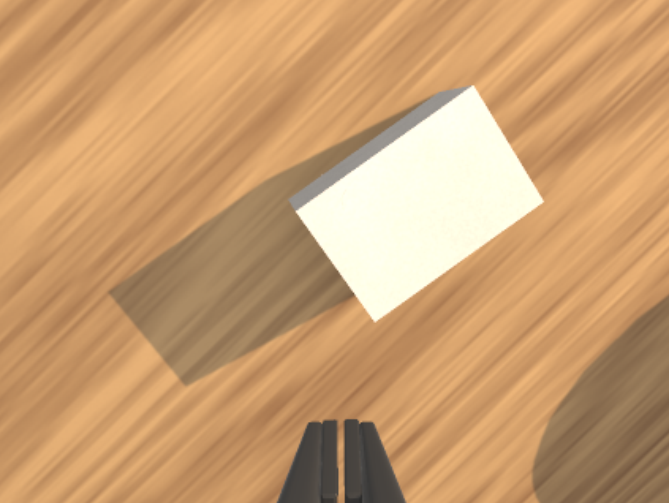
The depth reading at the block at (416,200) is 137 mm.
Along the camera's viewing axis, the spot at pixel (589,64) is 161 mm out.
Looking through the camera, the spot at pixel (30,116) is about 146 mm away.
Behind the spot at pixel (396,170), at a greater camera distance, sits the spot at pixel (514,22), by 22 mm.
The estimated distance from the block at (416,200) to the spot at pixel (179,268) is 59 mm.
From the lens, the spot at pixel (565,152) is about 164 mm away.
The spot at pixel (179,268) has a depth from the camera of 157 mm.
